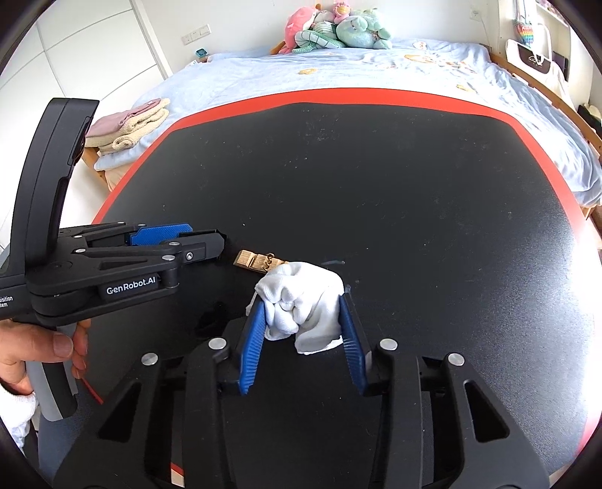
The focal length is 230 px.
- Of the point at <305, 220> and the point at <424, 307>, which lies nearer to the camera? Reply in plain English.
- The point at <424, 307> is closest.
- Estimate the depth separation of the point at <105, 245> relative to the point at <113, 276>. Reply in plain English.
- Something like 5 centimeters.
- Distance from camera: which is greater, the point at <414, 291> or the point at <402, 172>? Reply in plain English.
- Looks like the point at <402, 172>.
